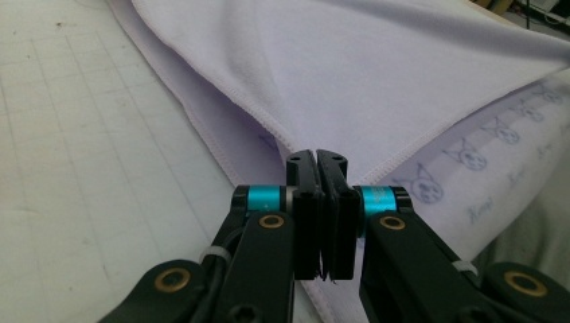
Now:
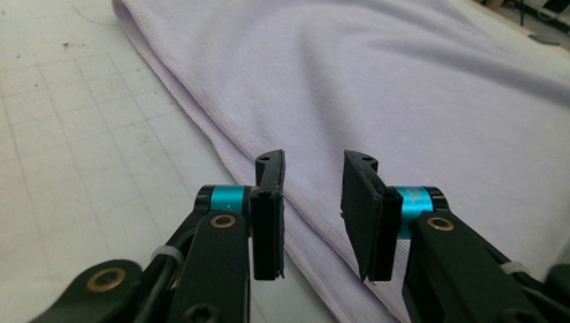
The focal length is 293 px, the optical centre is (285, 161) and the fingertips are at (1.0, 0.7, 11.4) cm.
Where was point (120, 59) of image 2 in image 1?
[107, 38]
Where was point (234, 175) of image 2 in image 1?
[199, 132]
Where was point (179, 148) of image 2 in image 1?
[154, 111]
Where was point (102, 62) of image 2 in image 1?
[91, 39]
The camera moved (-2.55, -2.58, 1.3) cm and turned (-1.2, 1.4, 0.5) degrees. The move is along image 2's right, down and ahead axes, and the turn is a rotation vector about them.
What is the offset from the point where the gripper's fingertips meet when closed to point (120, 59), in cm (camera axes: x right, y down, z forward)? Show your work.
Match in image 1: (107, 38)
Lens distortion: small
Corrected for the turn = (107, 38) rotated by (1.2, -1.4, -0.5) degrees = (94, 30)
Disparity in y = 30 − 59 = -29 px
Pixels from centre = 30 − 161 = -131 px
Depth = (focal length × move down − pixels from centre × move ahead) / disparity = (293 × (-2.58) − (-131) × 1.3) / (-29) = (-755.94 − (-170.3)) / (-29) = -585.64 / (-29) = 20.2 cm
Right of the camera = (x − centre x) × depth / focal length = (120 − 285) × 20.2 / 293 = -11.4 cm
Down from the camera = (y − centre y) × depth / focal length = (59 − 161) × 20.2 / 293 = -7.0 cm
From the fingertips = (right, down, depth) − fingertips = (-11.4, -7.0, 20.2) − (1.0, 0.7, 11.4) = (-12.4, -7.7, 8.8) cm
Is that point where the fingertips would close? no
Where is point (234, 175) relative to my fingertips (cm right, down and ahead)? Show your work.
Match in image 1: (199, 132)
Lens distortion: small
Corrected for the turn = (199, 132) rotated by (1.2, -1.4, -0.5) degrees = (191, 126)
Disparity in y = 126 − 175 = -49 px
Pixels from centre = 126 − 161 = -35 px
Depth = (focal length × move down − pixels from centre × move ahead) / disparity = (293 × (-2.58) − (-35) × 1.3) / (-49) = (-755.94 − (-45.5)) / (-49) = -710.44 / (-49) = 14.5 cm
Right of the camera = (x − centre x) × depth / focal length = (234 − 285) × 14.5 / 293 = -2.5 cm
Down from the camera = (y − centre y) × depth / focal length = (175 − 161) × 14.5 / 293 = 0.7 cm
From the fingertips = (right, down, depth) − fingertips = (-2.5, 0.7, 14.5) − (1.0, 0.7, 11.4) = (-3.5, 0.0, 3.1) cm
Is that point where the fingertips would close? no
